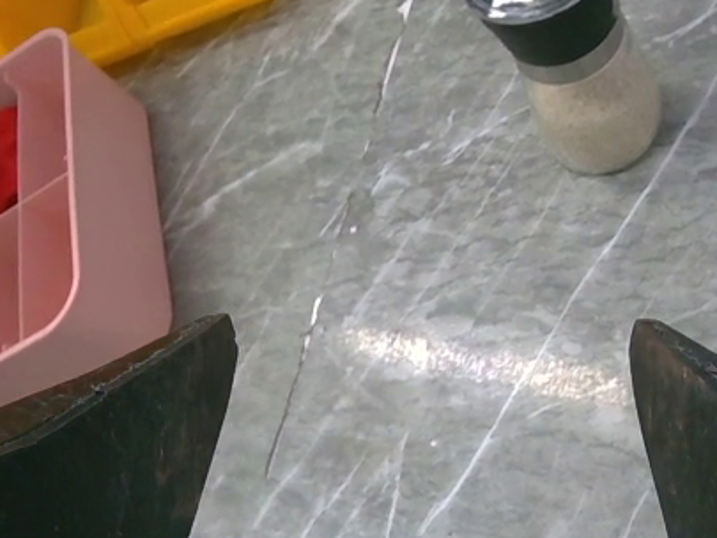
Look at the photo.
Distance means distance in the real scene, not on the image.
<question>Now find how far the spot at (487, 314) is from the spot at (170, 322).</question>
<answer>The spot at (170, 322) and the spot at (487, 314) are 8 inches apart.</answer>
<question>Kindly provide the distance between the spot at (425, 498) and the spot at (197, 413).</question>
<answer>From the spot at (425, 498) to the spot at (197, 413) it is 9 inches.</answer>
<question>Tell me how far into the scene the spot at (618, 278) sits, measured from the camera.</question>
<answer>The range from the camera to the spot at (618, 278) is 13 inches.</answer>
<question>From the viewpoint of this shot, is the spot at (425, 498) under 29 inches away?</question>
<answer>yes</answer>
